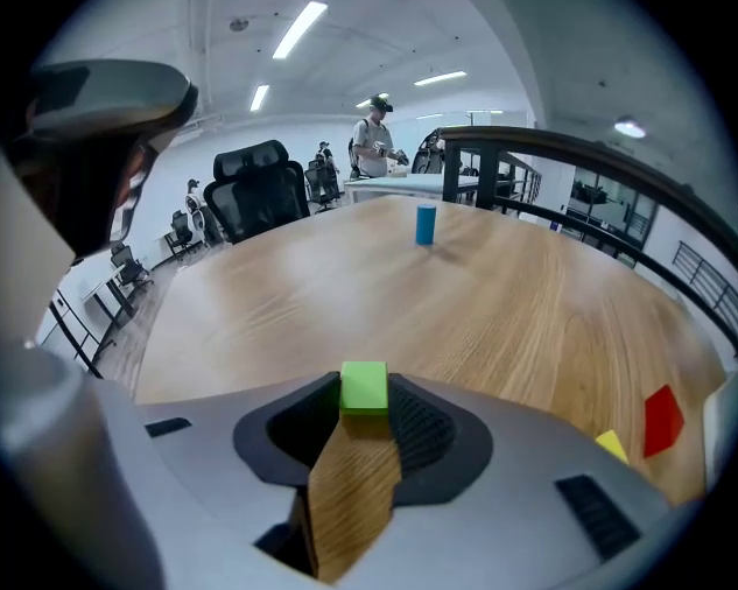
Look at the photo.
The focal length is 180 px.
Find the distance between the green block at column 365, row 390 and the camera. 112 millimetres.
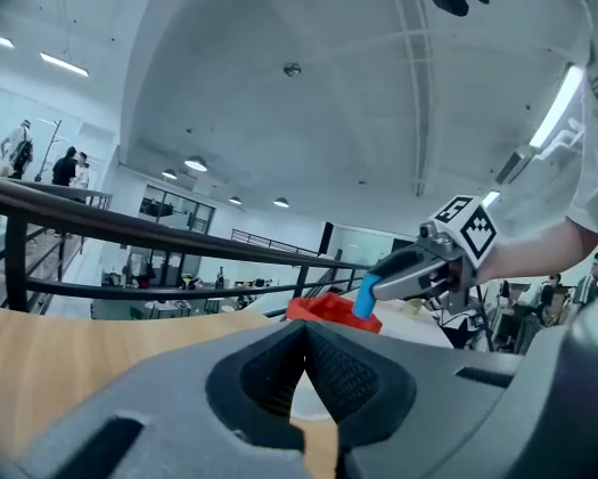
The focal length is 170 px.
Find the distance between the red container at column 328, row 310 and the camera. 400 millimetres.
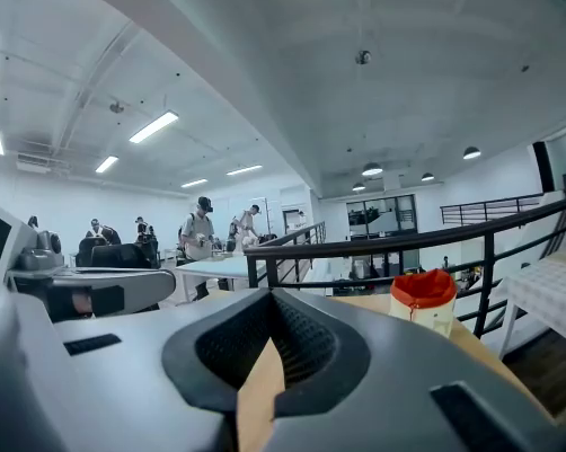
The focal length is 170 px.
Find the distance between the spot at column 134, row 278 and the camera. 106 millimetres.
